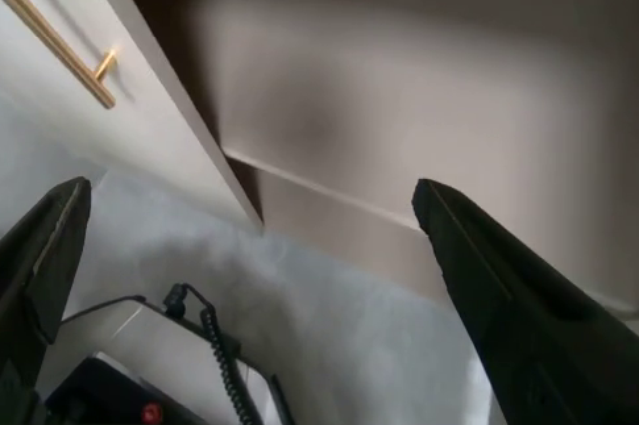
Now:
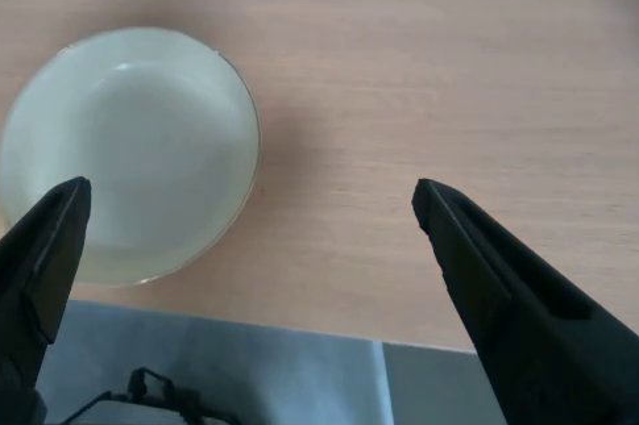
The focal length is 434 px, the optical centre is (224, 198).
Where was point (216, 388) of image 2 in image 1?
[260, 342]
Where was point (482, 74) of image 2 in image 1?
out of view
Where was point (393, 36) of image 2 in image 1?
out of view
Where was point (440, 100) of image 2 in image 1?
out of view
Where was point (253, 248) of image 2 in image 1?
out of view
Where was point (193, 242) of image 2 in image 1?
out of view
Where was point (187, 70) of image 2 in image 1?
out of view
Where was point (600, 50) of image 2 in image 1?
out of view
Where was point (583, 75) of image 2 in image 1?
out of view
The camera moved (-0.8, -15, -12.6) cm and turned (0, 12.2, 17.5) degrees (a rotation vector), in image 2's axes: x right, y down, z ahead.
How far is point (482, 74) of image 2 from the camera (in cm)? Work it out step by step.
Same point in image 1: out of view, so can't triangulate
Estimated depth ≈ 21.8 cm
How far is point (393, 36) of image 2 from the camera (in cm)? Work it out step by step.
Same point in image 1: out of view, so can't triangulate
Estimated depth ≈ 23.0 cm
